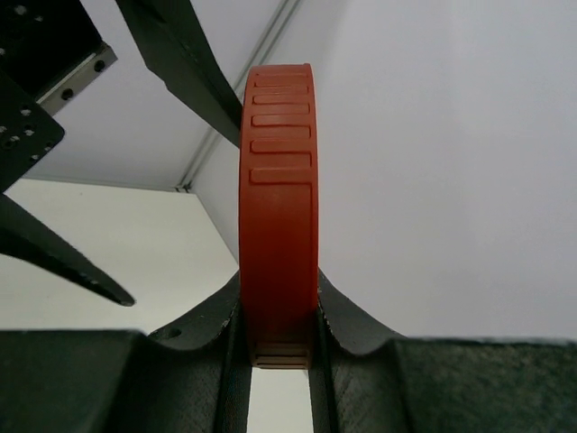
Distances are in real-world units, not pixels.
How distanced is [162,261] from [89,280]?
61.6cm

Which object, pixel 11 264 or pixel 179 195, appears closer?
pixel 11 264

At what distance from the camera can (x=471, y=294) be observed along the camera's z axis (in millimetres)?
542

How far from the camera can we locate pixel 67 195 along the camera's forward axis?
0.687m

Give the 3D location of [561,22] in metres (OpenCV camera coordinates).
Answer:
(0.371, -0.268, 0.476)

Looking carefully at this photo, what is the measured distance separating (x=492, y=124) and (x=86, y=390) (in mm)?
615

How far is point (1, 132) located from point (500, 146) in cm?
58.0

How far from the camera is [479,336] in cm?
53.3

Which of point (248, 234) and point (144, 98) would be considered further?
point (144, 98)

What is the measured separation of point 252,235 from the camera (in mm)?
89

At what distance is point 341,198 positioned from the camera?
689mm

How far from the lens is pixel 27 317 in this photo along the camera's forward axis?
1.582 ft

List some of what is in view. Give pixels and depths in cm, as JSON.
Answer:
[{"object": "red lid", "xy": [279, 180], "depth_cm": 8.8}]

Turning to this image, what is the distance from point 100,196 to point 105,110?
17.7cm

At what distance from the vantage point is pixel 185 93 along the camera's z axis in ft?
0.530

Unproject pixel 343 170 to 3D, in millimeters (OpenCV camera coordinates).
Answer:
(106, -94, 688)

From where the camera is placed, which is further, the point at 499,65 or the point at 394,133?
the point at 394,133

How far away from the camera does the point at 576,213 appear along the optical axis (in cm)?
46.5
